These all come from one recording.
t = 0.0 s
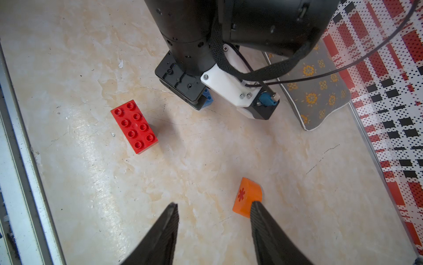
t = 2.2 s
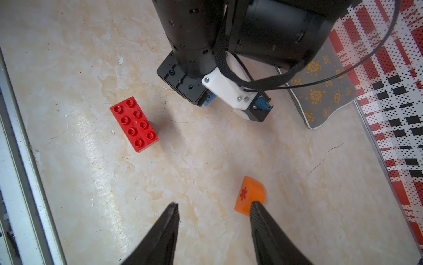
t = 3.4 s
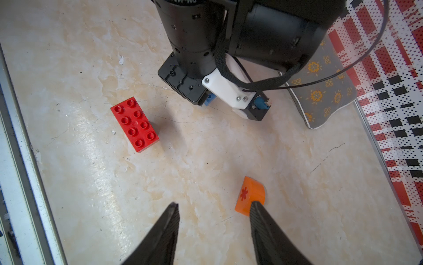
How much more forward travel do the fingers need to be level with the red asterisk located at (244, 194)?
0.139 m

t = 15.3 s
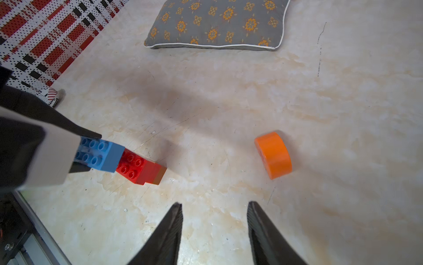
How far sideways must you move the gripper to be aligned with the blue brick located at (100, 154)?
left 0.131 m

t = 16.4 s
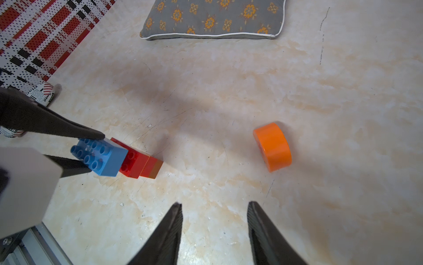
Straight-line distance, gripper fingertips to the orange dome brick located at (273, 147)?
0.136 m

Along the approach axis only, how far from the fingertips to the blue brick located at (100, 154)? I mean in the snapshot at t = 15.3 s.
0.078 m

